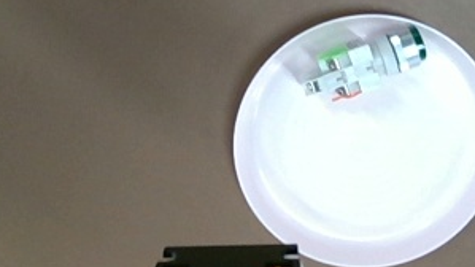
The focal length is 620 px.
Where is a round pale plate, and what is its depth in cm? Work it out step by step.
Position in the image: (369, 178)
Edges: (274, 234), (459, 49)
Apparent span = sqrt((459 - 274)**2 + (234 - 49)**2) = 262 px
Physical span ~ 18.3 cm
Depth = focal length * physical span / apparent span = 620 * 18.3 / 262 = 43.3 cm
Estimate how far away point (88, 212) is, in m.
0.455
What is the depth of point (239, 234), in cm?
45.8
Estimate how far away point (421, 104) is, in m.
0.427
